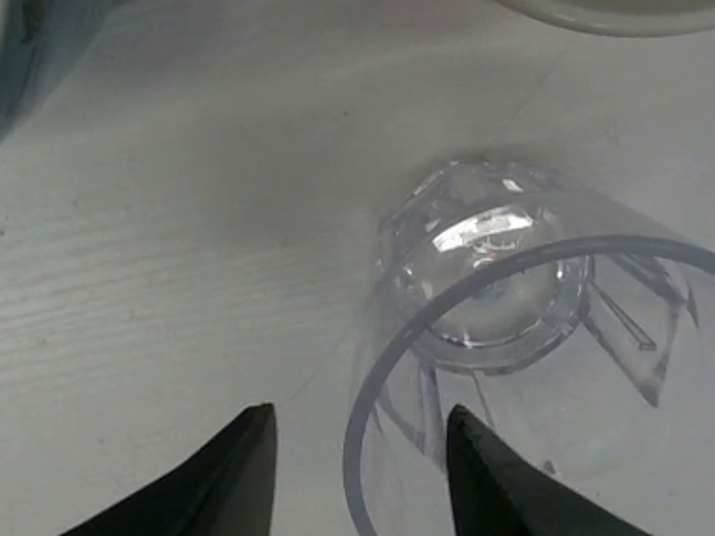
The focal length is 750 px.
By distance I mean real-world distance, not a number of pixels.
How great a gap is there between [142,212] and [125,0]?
0.173 feet

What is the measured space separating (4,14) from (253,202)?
4.36 inches

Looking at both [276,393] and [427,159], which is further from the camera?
[276,393]

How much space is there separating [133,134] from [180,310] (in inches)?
1.99

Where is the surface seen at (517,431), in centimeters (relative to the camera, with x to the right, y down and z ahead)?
(4.9, 4.9, 22.2)

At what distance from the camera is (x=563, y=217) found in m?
0.202

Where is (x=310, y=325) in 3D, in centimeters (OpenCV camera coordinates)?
(-1.4, 1.7, 21.7)

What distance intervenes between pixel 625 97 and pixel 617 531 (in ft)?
0.472

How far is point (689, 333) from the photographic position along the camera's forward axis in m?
0.214

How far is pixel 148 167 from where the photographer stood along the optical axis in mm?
197

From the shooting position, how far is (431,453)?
0.222 metres

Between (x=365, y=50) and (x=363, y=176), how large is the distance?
0.032 meters

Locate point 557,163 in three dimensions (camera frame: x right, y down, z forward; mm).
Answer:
(54, -28, 202)

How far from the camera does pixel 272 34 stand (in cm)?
18.7

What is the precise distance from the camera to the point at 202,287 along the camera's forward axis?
0.210 metres

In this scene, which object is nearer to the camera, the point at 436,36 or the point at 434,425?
the point at 436,36

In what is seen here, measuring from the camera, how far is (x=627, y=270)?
0.661 ft

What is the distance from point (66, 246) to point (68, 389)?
4.6 centimetres

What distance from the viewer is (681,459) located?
238 millimetres

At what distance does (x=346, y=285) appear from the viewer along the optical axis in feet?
0.697

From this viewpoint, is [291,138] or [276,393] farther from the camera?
[276,393]
